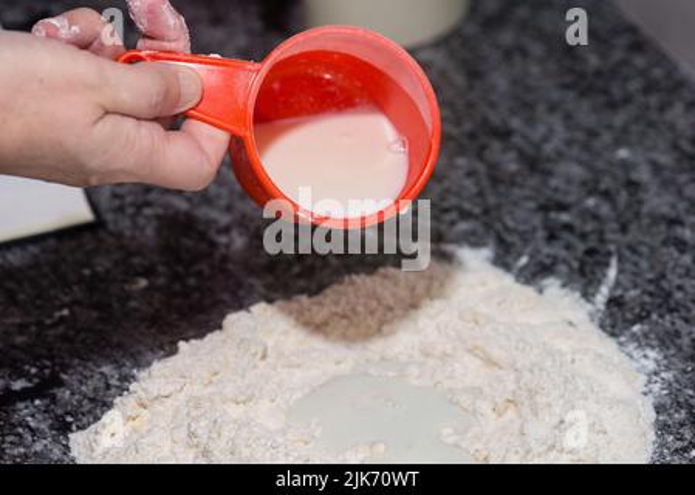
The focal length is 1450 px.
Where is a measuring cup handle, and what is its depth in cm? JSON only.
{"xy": [215, 87], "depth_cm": 59.0}
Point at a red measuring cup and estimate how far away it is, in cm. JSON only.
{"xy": [308, 95], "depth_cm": 64.1}
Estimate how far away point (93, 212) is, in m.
0.749
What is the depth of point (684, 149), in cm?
78.6
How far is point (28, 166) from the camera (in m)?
0.561
